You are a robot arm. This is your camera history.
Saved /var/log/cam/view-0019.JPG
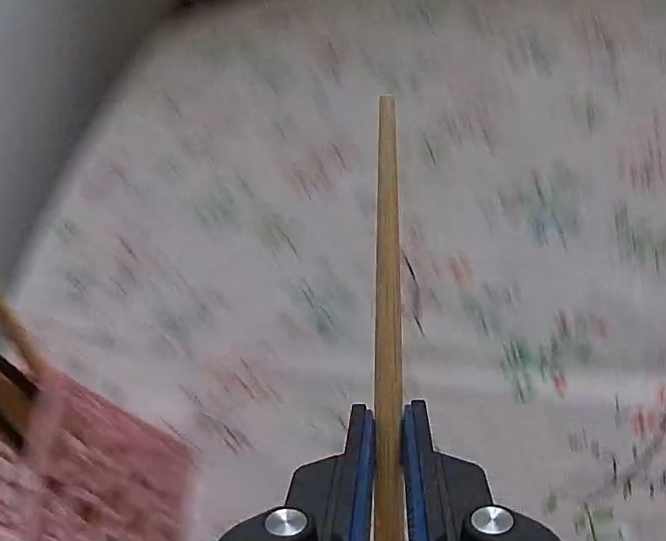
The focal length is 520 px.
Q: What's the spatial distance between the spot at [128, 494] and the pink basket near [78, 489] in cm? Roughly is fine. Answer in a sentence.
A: The distance is about 3cm.
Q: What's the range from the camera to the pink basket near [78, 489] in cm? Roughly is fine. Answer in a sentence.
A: It's 17cm away.
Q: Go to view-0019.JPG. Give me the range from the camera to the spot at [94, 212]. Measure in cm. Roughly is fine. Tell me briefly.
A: Somewhere near 40cm.
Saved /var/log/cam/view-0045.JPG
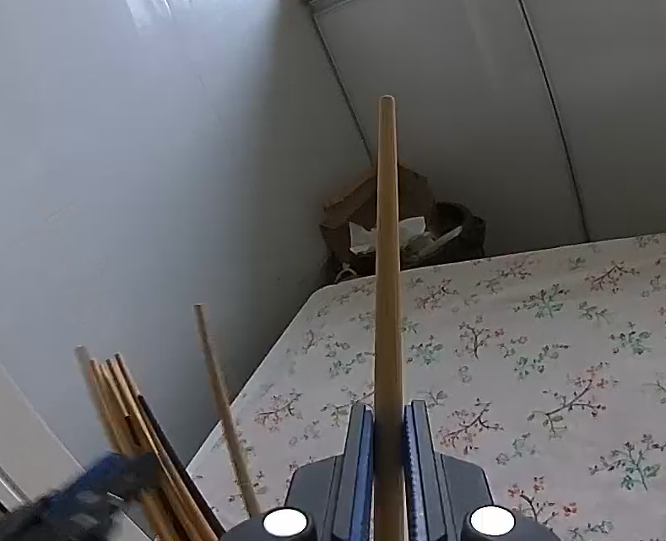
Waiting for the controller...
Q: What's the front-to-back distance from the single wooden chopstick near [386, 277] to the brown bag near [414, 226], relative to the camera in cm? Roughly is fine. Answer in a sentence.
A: The brown bag near [414, 226] is farther by 65cm.
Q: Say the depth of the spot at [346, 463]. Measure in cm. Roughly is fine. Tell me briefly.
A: Estimated at 9cm.
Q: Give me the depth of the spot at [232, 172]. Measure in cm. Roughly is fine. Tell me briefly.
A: Close to 77cm.
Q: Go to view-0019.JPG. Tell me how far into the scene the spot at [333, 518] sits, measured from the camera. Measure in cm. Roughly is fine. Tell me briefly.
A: Approximately 8cm.
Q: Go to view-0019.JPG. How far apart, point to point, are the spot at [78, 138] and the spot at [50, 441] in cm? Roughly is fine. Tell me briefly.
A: Around 52cm.
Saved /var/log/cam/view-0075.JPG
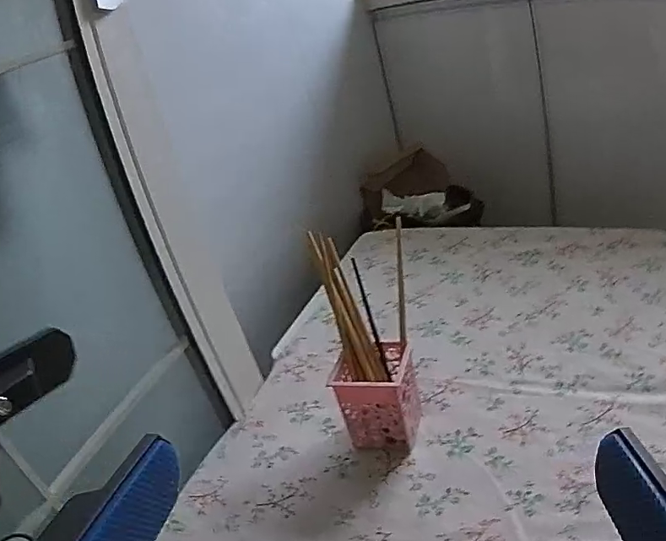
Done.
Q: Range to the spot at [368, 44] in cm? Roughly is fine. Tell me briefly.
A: Roughly 121cm from the viewpoint.
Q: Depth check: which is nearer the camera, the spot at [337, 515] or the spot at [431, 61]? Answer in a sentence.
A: That would be the spot at [337, 515].
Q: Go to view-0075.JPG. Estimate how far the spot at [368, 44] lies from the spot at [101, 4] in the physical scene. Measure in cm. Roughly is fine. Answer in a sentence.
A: They're about 88cm apart.
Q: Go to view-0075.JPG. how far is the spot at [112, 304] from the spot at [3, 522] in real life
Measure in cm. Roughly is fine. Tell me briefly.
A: 26cm or so.
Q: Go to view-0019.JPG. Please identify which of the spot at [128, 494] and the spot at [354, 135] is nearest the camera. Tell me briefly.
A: The spot at [128, 494], by the look of it.
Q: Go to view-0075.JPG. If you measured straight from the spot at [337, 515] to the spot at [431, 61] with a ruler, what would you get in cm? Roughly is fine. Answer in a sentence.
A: It comes to 108cm.
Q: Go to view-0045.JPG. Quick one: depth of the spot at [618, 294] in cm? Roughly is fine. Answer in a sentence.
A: That's 45cm.
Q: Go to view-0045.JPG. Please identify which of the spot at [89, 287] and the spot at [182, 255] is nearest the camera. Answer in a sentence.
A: The spot at [89, 287] is nearer the lens.
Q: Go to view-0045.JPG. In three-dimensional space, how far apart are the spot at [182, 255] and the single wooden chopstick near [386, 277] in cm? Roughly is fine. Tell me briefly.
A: Around 59cm, point to point.
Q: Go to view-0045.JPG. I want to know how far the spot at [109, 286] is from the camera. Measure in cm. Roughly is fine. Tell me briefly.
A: Approximately 58cm.
